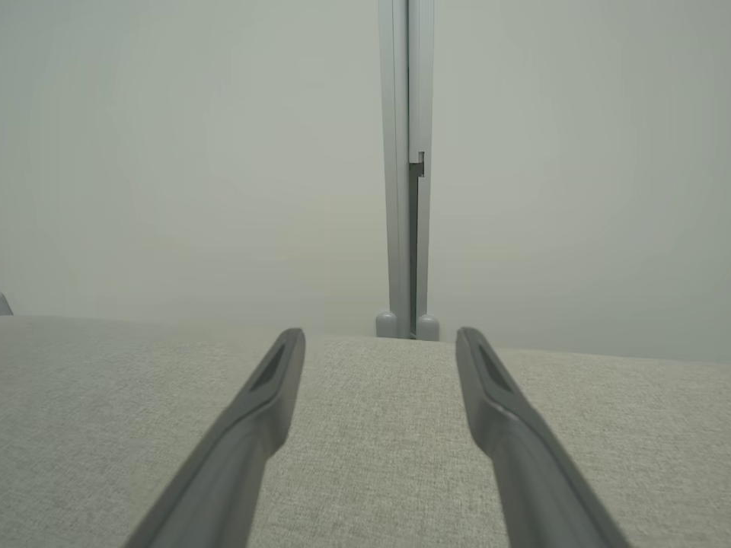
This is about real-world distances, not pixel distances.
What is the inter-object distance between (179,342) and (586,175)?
0.549m

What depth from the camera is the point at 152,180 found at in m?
0.697

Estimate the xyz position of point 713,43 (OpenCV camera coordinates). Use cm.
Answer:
(41.4, -27.6, 44.1)

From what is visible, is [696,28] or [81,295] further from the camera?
[81,295]

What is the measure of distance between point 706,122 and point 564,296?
0.929 feet

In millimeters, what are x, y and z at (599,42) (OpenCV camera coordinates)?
(289, -287, 472)

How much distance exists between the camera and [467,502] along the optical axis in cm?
16.5

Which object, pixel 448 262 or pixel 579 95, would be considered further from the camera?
pixel 448 262

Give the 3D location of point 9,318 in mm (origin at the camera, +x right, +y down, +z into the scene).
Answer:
(-425, 53, 440)

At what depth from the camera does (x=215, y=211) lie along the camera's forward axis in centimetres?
69.1

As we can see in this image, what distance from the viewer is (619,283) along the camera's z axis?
559 millimetres

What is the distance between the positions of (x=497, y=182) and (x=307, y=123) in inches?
11.83

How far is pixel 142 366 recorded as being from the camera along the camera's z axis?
30.4cm

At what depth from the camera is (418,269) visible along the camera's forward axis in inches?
25.18

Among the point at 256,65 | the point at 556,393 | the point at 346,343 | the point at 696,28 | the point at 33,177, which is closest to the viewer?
the point at 556,393

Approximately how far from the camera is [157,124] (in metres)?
0.657

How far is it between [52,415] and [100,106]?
628mm

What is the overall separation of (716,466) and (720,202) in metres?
0.471

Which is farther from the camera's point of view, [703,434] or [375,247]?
[375,247]

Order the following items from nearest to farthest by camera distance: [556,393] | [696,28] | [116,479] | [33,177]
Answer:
[116,479] < [556,393] < [696,28] < [33,177]

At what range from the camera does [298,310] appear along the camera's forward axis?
72.4 cm

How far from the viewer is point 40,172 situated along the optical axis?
750 millimetres

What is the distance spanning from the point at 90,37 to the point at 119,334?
21.60 inches
